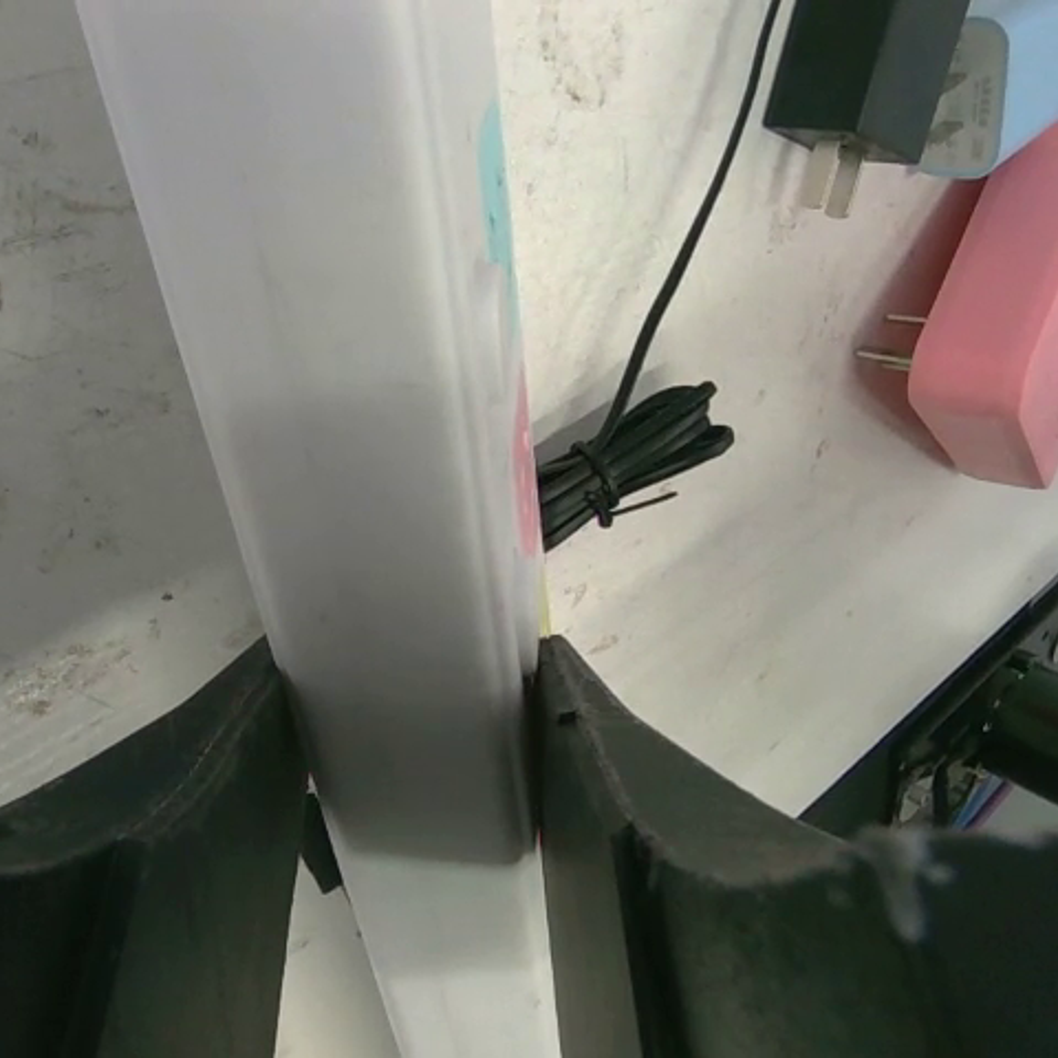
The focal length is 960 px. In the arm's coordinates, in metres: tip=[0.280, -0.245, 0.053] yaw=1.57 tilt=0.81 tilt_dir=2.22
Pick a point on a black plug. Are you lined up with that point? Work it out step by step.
Black plug: pixel (865, 67)
Spot straight below the gripper: (273, 550)
Offset right in the image ≈ 0.143 m
Offset up in the image ≈ 0.085 m
Image right, in the arm's axes = (cos(yaw), sin(yaw)) = (cos(1.57), sin(1.57)) = (0.001, 1.000)
Image up, in the arm's axes = (-sin(yaw), cos(yaw)) = (-1.000, 0.001)
Move = offset right · image right + offset up · image up = 0.143 · (0.001, 1.000) + 0.085 · (-1.000, 0.001) = (-0.085, 0.143) m
Target = tip + move = (0.280, -0.245) + (-0.085, 0.143) = (0.195, -0.102) m
Distance to move = √((-0.085)² + 0.143²) = 0.166 m
Lined up (within 0.02 m)? 0.166 ≥ 0.02, so no
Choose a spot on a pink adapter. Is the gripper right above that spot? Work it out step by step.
Pink adapter: pixel (1006, 329)
Spot straight below the gripper: (273, 550)
Offset right in the image ≈ 0.208 m
Offset up in the image ≈ 0.021 m
Image right, in the arm's axes = (cos(yaw), sin(yaw)) = (cos(1.57), sin(1.57)) = (0.001, 1.000)
Image up, in the arm's axes = (-sin(yaw), cos(yaw)) = (-1.000, 0.001)
Move = offset right · image right + offset up · image up = 0.208 · (0.001, 1.000) + 0.021 · (-1.000, 0.001) = (-0.021, 0.208) m
Target = tip + move = (0.280, -0.245) + (-0.021, 0.208) = (0.259, -0.037) m
Distance to move = √((-0.021)² + 0.208²) = 0.209 m
Lined up (within 0.02 m)? 0.209 ≥ 0.02, so no
